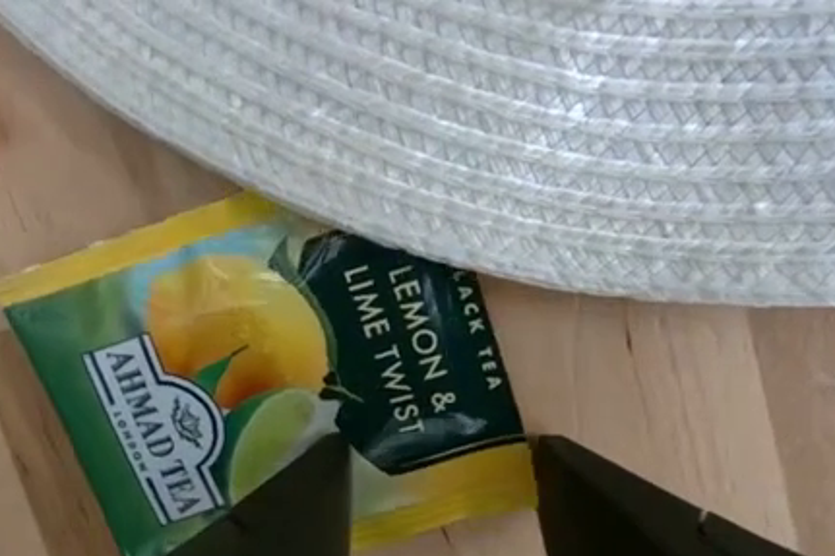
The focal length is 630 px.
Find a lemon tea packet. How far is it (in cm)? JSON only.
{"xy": [235, 336], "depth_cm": 8.7}
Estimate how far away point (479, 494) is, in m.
0.089
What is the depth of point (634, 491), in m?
0.079
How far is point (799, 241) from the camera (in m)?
0.079
